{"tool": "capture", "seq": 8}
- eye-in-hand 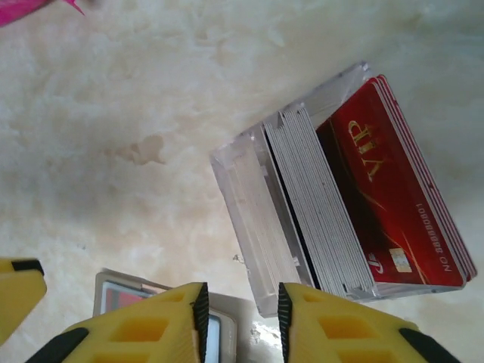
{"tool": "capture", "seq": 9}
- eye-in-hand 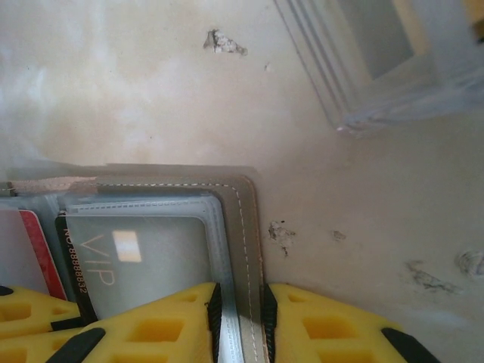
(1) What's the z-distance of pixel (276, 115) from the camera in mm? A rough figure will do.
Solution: Roughly 77mm
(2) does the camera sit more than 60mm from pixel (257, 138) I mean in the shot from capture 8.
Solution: Yes
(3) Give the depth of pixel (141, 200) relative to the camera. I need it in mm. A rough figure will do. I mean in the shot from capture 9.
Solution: Roughly 91mm
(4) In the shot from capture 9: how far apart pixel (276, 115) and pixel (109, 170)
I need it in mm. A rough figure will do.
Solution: Roughly 67mm
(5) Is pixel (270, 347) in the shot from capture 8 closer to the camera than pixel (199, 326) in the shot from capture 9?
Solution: No
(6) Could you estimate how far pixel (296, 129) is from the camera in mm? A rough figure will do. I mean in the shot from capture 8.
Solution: Roughly 138mm
